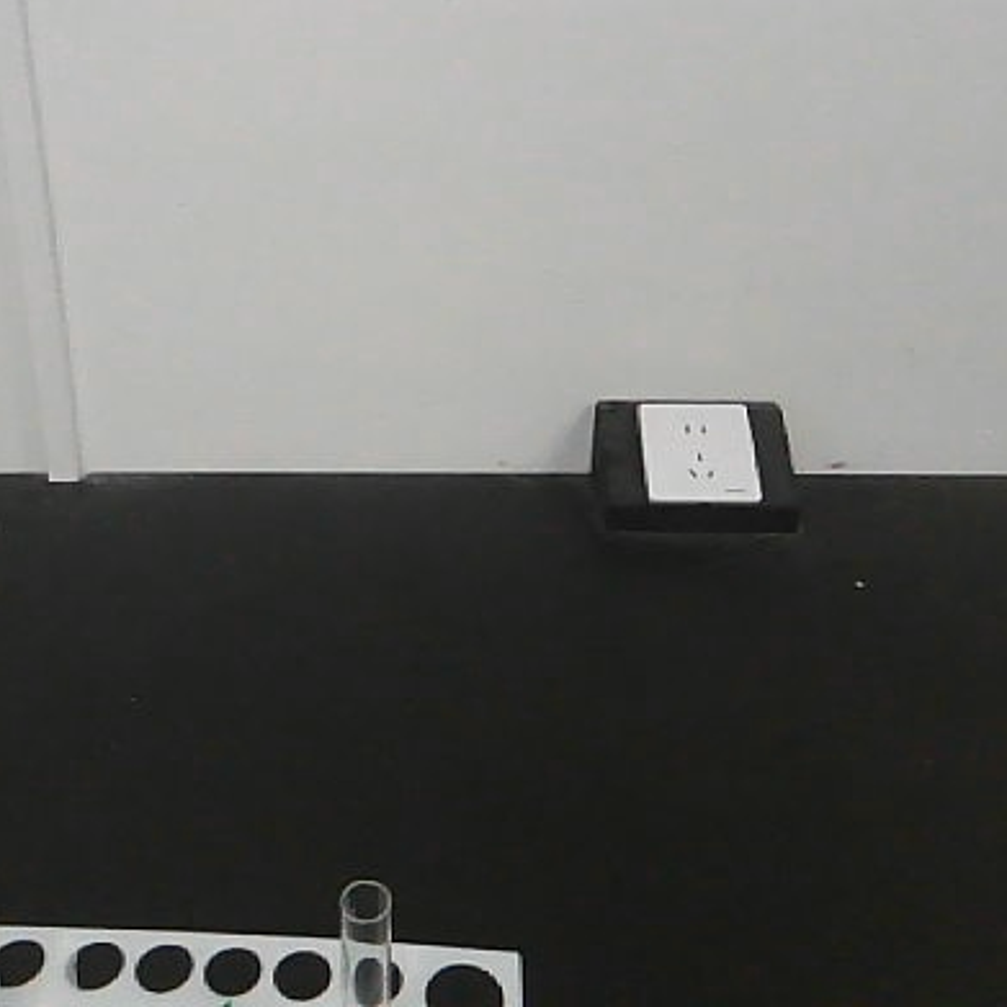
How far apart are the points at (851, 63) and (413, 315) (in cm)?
37.2
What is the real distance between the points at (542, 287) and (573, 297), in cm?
2.5
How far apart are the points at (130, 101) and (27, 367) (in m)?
0.235
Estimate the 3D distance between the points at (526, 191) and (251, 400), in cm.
27.8
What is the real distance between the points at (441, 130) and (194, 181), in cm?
18.9
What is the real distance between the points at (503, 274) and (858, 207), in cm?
27.3
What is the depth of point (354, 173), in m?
0.947
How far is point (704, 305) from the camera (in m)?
0.986
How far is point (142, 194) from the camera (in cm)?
95.1
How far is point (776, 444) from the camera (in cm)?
100.1
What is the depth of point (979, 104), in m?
0.926
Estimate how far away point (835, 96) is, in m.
0.928
